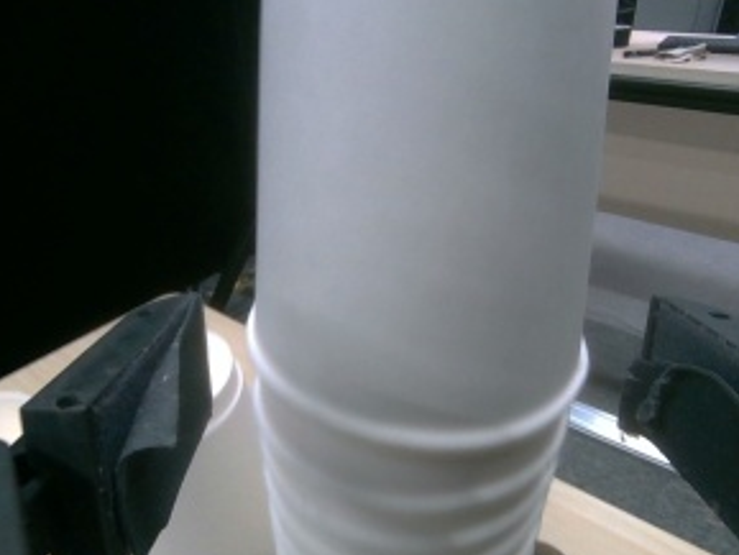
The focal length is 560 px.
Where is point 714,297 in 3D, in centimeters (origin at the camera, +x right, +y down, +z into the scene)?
(105.6, 6.3, 168.9)

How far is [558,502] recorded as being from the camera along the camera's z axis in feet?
1.40

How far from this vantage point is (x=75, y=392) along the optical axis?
0.07 m

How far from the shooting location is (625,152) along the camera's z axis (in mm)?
1433

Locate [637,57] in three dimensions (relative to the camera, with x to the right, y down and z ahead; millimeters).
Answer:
(668, -547, 1380)

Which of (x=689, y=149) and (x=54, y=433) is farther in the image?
(x=689, y=149)

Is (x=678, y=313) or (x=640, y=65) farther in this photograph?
(x=640, y=65)

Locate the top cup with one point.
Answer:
(430, 195)

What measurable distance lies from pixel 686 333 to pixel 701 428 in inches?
0.56

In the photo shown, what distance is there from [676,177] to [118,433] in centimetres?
154.5

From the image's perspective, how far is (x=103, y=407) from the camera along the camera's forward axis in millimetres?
65

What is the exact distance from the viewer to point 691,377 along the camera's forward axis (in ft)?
0.27

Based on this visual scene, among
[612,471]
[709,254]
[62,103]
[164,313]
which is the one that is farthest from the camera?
[709,254]

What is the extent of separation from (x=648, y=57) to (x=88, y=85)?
1278 millimetres

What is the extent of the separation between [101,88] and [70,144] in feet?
0.30

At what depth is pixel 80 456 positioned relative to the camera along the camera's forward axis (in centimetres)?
6.4

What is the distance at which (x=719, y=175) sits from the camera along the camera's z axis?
4.261ft

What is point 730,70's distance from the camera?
122.5 cm
